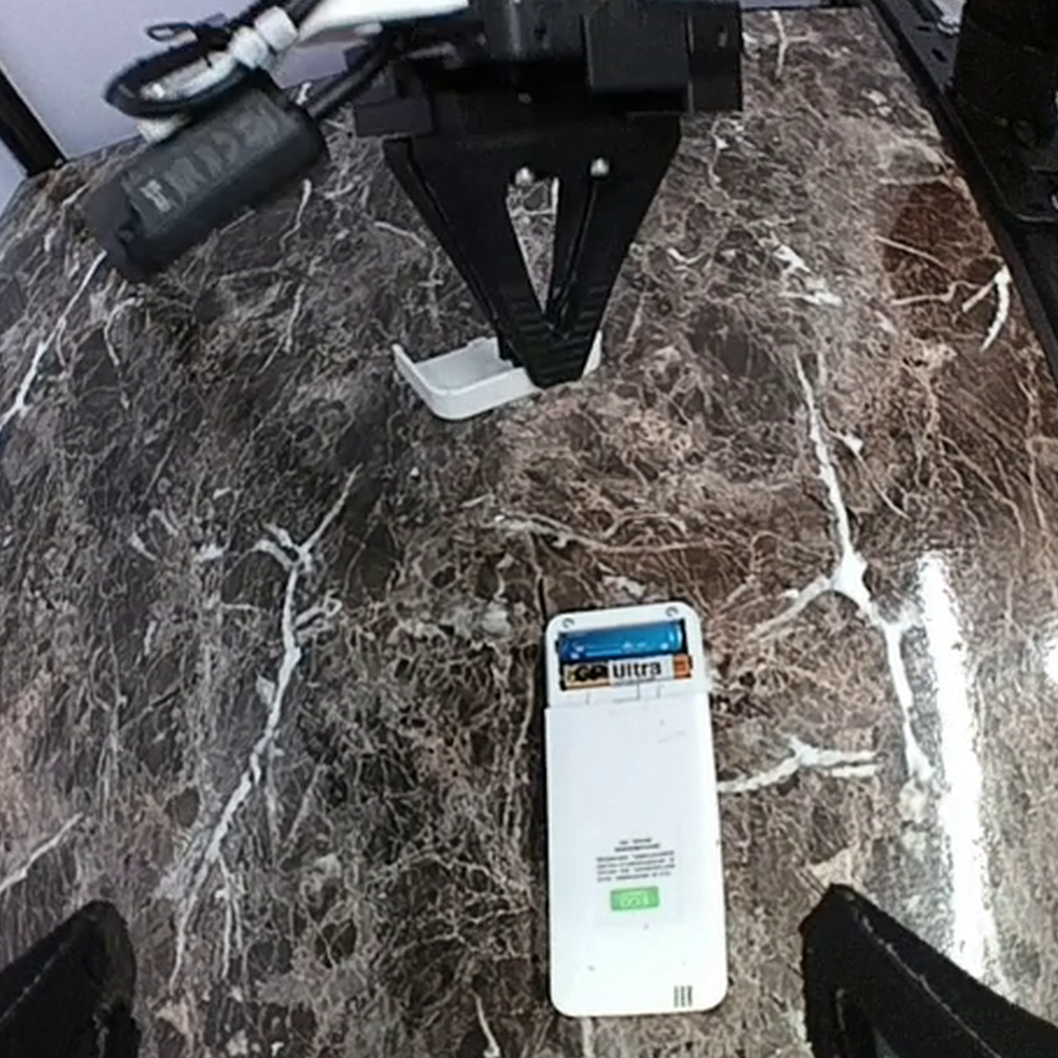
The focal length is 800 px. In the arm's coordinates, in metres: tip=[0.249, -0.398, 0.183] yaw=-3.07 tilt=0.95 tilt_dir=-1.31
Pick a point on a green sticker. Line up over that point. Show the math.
Green sticker: at (640, 898)
Where the gripper would land: (597, 938)
Error right in the image ≈ 0.014 m
Error up in the image ≈ 0.012 m
Image right, in the arm's axes = (cos(yaw), sin(yaw)) = (cos(-3.07), sin(-3.07)) = (-0.997, -0.072)
Image up, in the arm's axes = (-sin(yaw), cos(yaw)) = (0.072, -0.997)
Move = error right × image right + error up × image up = 0.014 × (-0.997, -0.072) + 0.012 × (0.072, -0.997) = (-0.013, -0.013) m
Goal = tip + move = (0.249, -0.398) + (-0.013, -0.013) = (0.236, -0.411) m
Distance to move = √((-0.013)² + (-0.013)²) = 0.018 m
Lined up to begin with (within 0.02 m)? 0.018 < 0.02, so yes
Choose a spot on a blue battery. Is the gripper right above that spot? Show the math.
Blue battery: at (654, 640)
Where the gripper would land: (597, 938)
Error right in the image ≈ 0.025 m
Error up in the image ≈ 0.097 m
Image right, in the arm's axes = (cos(yaw), sin(yaw)) = (cos(-3.07), sin(-3.07)) = (-0.997, -0.072)
Image up, in the arm's axes = (-sin(yaw), cos(yaw)) = (0.072, -0.997)
Move = error right × image right + error up × image up = 0.025 × (-0.997, -0.072) + 0.097 × (0.072, -0.997) = (-0.018, -0.099) m
Goal = tip + move = (0.249, -0.398) + (-0.018, -0.099) = (0.231, -0.497) m
Distance to move = √((-0.018)² + (-0.099)²) = 0.101 m
Lined up (within 0.02 m)? 0.101 ≥ 0.02, so no
